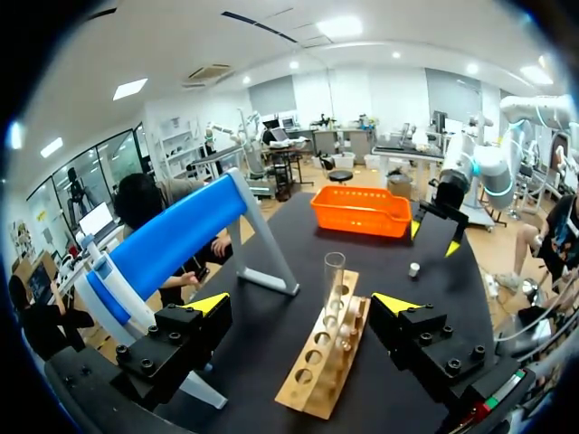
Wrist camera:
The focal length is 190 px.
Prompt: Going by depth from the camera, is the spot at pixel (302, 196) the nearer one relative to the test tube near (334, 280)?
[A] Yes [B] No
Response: [B] No

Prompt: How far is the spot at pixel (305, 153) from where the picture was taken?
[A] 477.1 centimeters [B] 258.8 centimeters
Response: [A] 477.1 centimeters

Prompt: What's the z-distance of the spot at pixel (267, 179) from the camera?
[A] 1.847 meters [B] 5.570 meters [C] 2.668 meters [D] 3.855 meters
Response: [C] 2.668 meters

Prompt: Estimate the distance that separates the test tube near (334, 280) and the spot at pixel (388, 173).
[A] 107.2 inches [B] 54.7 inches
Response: [A] 107.2 inches

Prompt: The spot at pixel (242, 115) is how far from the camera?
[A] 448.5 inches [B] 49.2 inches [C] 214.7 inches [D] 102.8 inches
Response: [D] 102.8 inches

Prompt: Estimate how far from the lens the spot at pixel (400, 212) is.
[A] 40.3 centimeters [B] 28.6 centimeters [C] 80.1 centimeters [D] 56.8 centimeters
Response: [D] 56.8 centimeters

